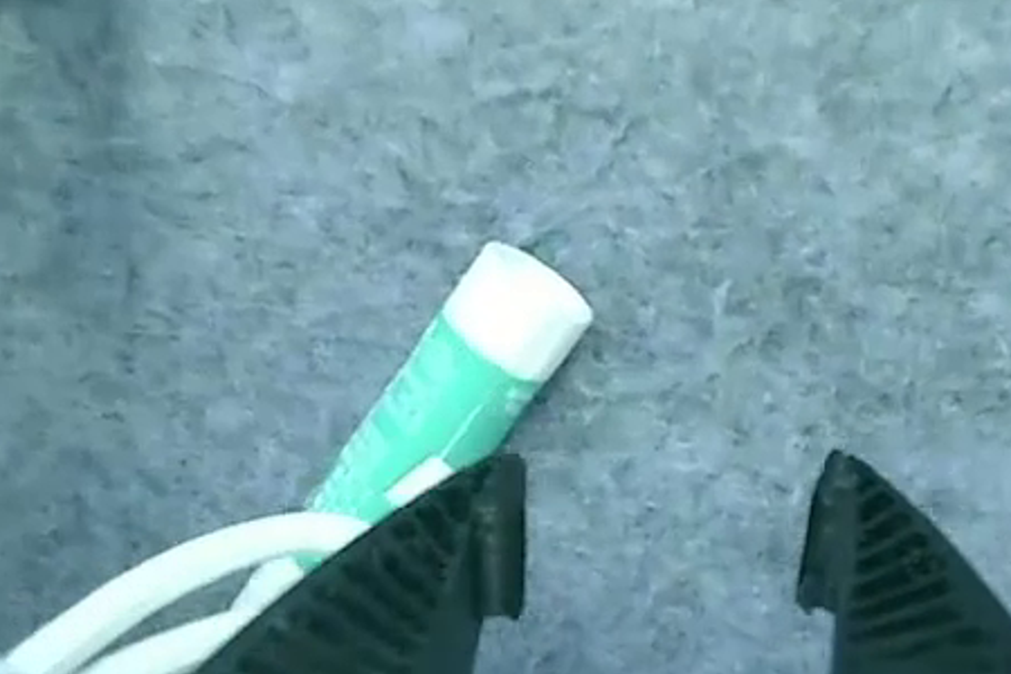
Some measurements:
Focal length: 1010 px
In camera coordinates, the green glue stick has a depth of 14.7 cm.
The real-world length of the green glue stick comes to approximately 4.8 cm.
The breadth of the green glue stick is about 1.9 cm.
